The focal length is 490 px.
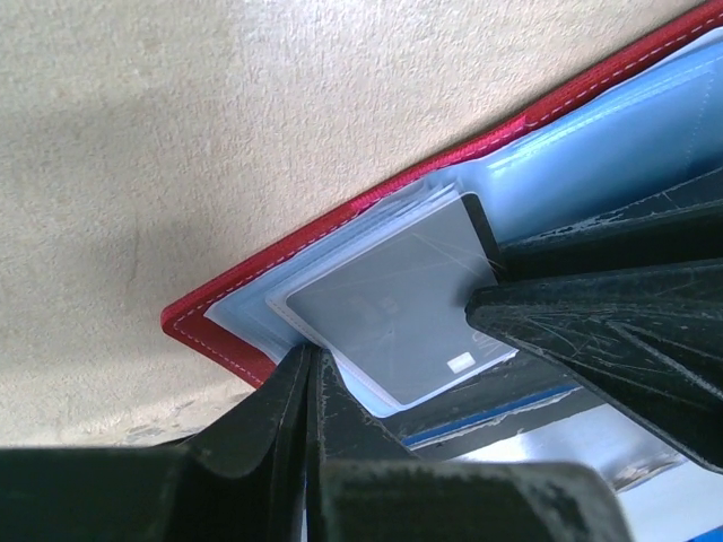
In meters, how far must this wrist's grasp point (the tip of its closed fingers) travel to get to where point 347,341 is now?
0.01

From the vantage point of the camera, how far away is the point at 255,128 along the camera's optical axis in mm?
92

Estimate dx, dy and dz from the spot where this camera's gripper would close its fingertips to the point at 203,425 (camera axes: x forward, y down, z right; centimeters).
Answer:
(2.7, 3.1, -4.2)

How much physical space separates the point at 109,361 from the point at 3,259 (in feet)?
0.15

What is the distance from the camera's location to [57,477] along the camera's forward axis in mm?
30

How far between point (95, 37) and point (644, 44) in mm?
111

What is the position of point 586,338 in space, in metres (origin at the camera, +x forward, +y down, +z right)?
(0.130, 0.018, 0.059)

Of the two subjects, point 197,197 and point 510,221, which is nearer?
point 197,197

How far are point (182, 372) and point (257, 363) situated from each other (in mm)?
23

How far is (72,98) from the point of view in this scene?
0.08 meters

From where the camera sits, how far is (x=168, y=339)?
0.13 meters

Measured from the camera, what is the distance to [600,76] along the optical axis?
0.11m

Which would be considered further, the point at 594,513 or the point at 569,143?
the point at 569,143

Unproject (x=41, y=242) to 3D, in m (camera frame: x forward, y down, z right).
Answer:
(0.093, -0.006, -0.064)

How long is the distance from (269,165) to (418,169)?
3.5 cm

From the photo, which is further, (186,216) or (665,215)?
(665,215)

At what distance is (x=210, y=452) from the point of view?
0.07 m

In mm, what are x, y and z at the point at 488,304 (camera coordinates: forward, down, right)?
(135, 9, 34)

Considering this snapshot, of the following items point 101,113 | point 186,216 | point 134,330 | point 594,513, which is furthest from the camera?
point 134,330

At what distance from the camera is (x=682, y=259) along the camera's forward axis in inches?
4.95

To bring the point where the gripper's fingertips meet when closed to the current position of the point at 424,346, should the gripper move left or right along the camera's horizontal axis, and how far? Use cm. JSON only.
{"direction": "right", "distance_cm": 3.6}

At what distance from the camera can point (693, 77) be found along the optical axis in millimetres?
115

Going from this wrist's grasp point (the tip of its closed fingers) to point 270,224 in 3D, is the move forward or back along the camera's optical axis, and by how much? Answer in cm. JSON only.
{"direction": "back", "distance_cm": 3.6}

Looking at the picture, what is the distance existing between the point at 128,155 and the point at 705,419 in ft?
0.50

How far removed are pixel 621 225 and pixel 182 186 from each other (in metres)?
0.11

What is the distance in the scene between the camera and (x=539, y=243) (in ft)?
0.45

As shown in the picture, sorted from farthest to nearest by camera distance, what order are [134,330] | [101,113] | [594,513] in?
[134,330]
[101,113]
[594,513]
